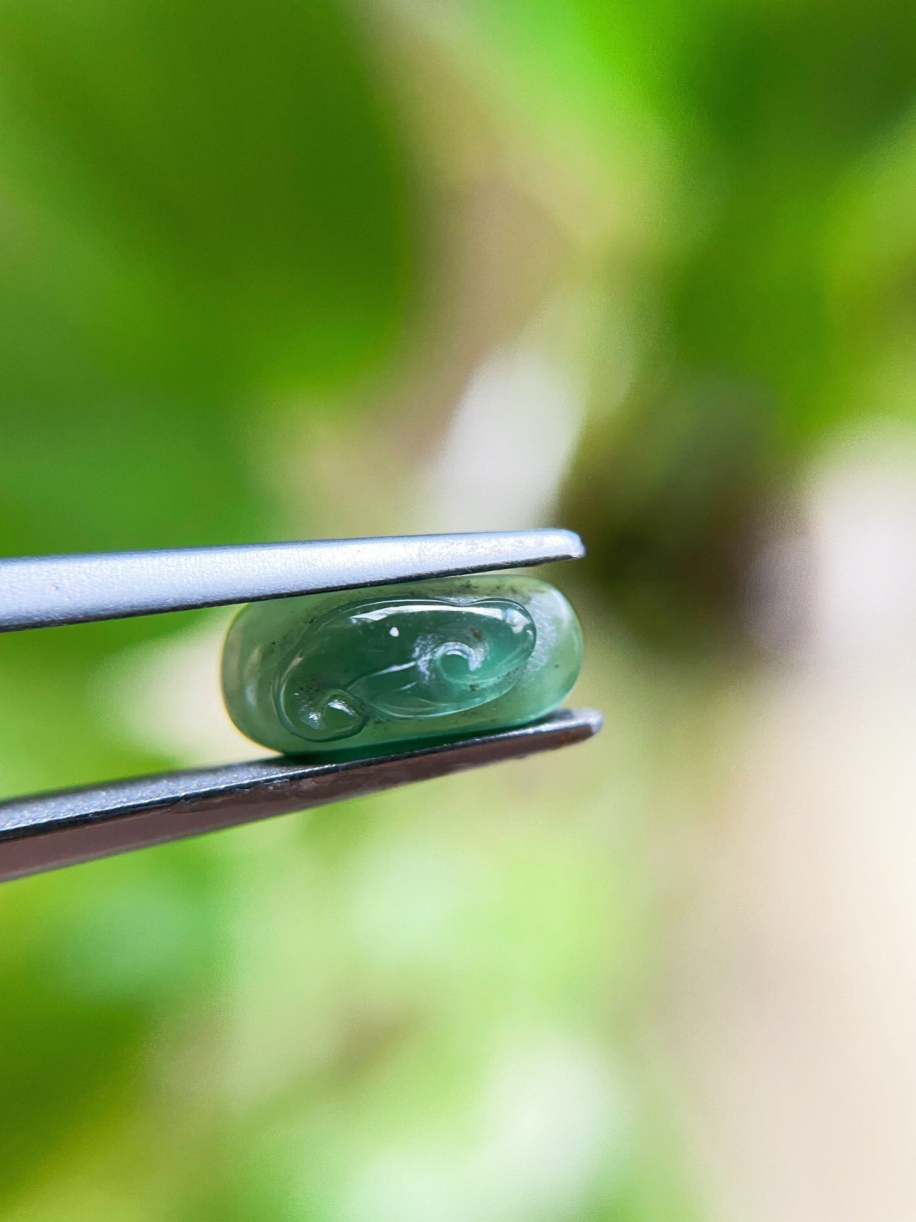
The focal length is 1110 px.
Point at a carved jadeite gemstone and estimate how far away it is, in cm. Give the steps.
Location: (399, 664)
Endpoints: (222, 683), (579, 642)
Span in the image = √((579 − 222)² + (683 − 642)²) = 359 px
Actual span ≈ 1.2 cm
Depth = focal length × actual span ÷ span in the image = 1110 × 1.2 ÷ 359 = 3.7 cm
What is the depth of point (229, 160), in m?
0.05
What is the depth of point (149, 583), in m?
0.03
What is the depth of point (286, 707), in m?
0.04
